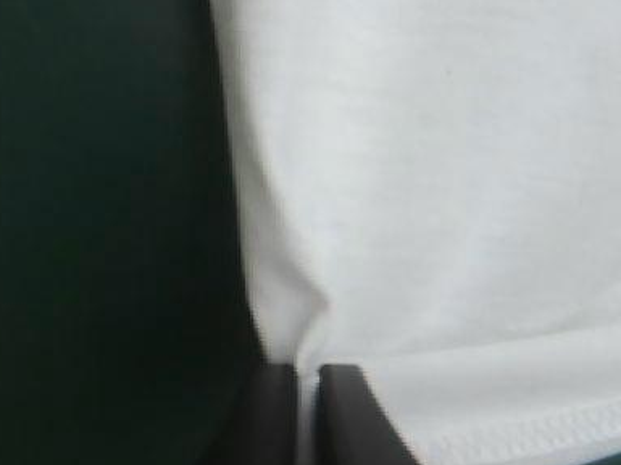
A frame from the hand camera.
The surface at [152, 268] closer than the surface at [233, 433]? Answer yes or no.

No.

So how far away from us is the surface at [16, 147] in this picture? Round it.

16 centimetres.

what depth is the surface at [500, 180] at
Round it.

17 centimetres.

Please report the distance between the lens and the surface at [234, 314]. Round it.

17 centimetres.

Estimate how far the surface at [234, 314] lies from the surface at [141, 352] in the physical scene. Round it.

2 centimetres.

Looking at this photo, what's the depth of the surface at [141, 352]? Round it.

17 centimetres.

What's the camera's distance to the surface at [184, 367]? Round it.

17 centimetres.

